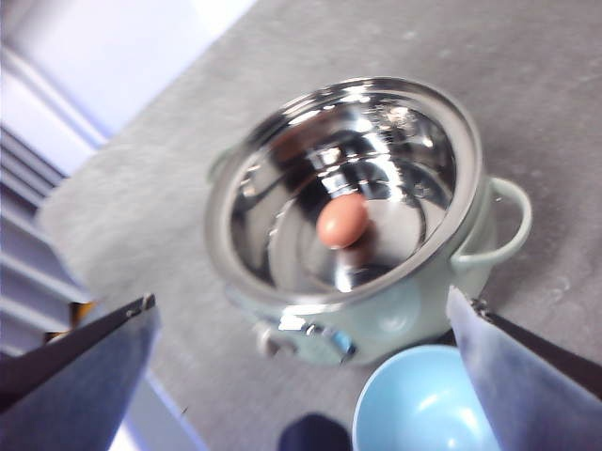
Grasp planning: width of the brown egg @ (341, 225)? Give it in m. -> Around 0.048 meters, I'd say.
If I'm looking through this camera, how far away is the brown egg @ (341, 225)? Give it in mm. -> I'd say 382 millimeters.
